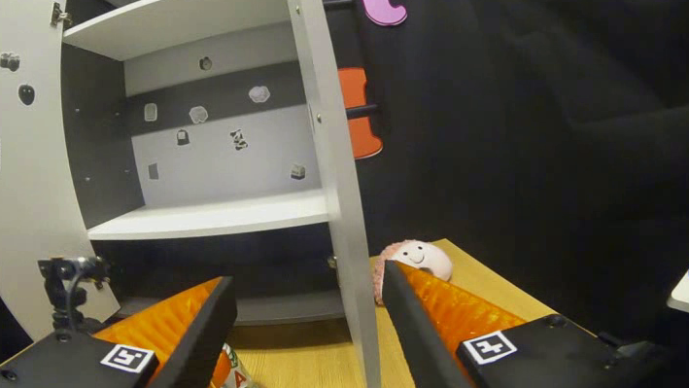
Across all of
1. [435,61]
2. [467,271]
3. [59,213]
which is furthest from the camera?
[435,61]

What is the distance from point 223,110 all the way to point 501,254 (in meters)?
1.102

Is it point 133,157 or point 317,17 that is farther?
point 133,157

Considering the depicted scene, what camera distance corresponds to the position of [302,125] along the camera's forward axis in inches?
30.83

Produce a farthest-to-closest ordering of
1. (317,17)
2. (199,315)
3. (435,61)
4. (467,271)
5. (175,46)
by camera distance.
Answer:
(435,61)
(467,271)
(175,46)
(317,17)
(199,315)

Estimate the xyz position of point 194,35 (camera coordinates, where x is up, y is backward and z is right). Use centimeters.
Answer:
(44.0, -61.4, -36.8)

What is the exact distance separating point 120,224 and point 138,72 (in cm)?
48.2

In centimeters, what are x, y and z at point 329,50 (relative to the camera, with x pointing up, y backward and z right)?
(11.5, -20.0, -0.8)

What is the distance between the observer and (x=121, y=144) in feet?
2.168

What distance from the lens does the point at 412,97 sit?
959 millimetres

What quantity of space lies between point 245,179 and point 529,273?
103.5 cm

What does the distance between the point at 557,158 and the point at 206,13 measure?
3.512 ft

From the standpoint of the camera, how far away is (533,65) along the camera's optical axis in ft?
2.657

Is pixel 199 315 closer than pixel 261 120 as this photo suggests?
Yes

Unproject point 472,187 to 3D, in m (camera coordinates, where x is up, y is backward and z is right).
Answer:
(0.012, -1.023, 0.446)

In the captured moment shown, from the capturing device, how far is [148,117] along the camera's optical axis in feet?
2.319

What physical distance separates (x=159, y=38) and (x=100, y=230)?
0.535 meters

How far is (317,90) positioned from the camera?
21.2 centimetres

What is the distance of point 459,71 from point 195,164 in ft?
3.001

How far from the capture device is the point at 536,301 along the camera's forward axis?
586mm

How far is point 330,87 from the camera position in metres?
0.206

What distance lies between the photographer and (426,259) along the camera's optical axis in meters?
0.753
